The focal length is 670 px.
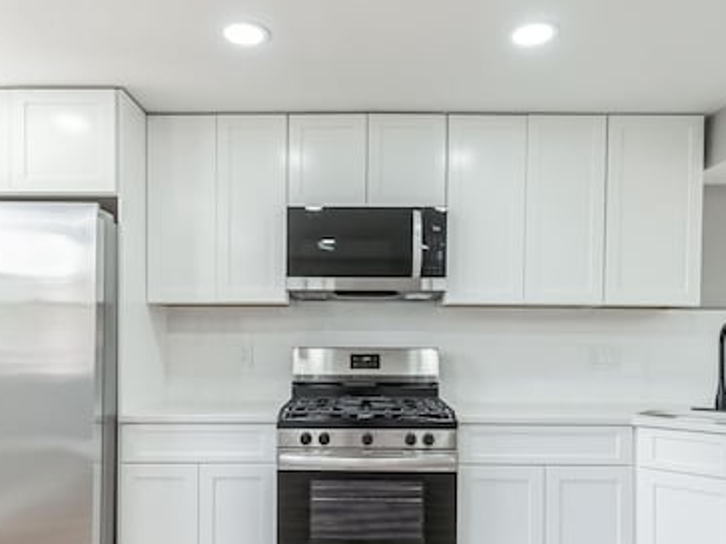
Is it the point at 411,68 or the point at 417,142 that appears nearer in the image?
the point at 411,68

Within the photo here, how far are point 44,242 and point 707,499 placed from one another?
2.92 m

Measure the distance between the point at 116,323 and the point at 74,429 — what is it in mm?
521

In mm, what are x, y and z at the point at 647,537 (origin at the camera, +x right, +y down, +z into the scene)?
(1239, 1167, 2934)

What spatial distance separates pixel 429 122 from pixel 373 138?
0.28 m

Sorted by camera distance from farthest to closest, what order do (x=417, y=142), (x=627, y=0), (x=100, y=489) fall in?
(x=417, y=142) → (x=100, y=489) → (x=627, y=0)

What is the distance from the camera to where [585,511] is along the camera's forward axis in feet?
9.81

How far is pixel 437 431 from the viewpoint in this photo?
288 centimetres

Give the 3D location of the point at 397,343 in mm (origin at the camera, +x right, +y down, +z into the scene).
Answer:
(179, 388, 3569)

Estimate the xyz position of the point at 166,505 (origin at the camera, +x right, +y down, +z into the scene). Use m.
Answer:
(-0.88, 1.05, 2.88)

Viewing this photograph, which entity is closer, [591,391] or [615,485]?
[615,485]

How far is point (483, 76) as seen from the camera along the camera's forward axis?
9.56ft

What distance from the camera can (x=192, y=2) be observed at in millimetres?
2245

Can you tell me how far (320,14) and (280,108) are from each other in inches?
38.0

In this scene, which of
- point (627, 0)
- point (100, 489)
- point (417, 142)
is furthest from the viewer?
point (417, 142)

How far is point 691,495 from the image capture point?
111 inches

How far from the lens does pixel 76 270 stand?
270cm

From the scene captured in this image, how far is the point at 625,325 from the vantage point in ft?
12.0

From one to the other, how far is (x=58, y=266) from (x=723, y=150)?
303cm

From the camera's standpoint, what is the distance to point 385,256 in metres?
3.18

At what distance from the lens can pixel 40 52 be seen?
2.59 metres

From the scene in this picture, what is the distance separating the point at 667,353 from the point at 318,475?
2.03 meters

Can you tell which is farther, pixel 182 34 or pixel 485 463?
pixel 485 463
